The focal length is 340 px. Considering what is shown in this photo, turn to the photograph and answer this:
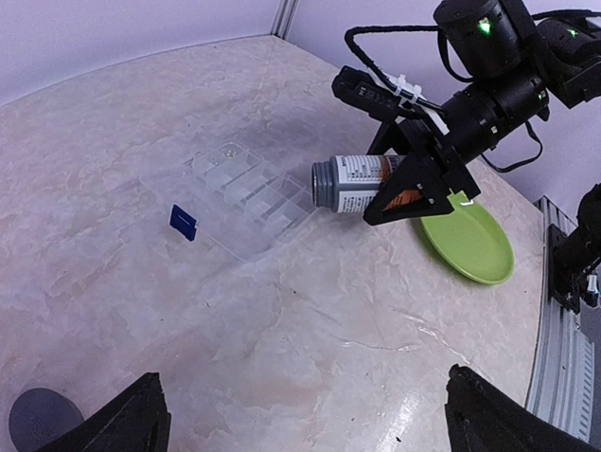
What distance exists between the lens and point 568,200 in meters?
0.564

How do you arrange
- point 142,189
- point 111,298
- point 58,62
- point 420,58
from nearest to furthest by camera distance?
point 111,298
point 142,189
point 58,62
point 420,58

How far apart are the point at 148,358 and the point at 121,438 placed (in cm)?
14.9

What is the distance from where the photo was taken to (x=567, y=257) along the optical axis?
0.407 metres

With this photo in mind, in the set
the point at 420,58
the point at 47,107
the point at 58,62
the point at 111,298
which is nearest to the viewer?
the point at 111,298

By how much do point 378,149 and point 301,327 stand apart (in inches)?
7.25

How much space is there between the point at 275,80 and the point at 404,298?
41.0cm

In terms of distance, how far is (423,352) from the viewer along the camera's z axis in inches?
10.50

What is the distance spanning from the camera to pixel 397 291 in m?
0.304

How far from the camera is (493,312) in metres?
0.323

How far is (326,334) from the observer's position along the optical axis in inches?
10.01

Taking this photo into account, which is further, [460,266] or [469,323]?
[460,266]

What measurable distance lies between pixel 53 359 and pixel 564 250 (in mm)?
637

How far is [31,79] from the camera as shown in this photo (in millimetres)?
348

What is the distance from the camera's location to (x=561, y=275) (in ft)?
1.306

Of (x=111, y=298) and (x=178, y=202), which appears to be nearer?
(x=111, y=298)

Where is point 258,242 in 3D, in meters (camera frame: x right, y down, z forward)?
(-0.037, 0.014, 0.295)

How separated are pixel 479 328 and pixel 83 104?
537 millimetres

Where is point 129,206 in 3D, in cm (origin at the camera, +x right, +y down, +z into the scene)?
(-15.6, -1.8, 27.7)

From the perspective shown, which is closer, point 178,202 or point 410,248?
point 178,202

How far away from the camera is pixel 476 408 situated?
2.87 inches

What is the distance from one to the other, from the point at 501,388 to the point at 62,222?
1.431 ft

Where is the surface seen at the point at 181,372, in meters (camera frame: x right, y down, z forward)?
(-0.081, 0.099, 0.202)
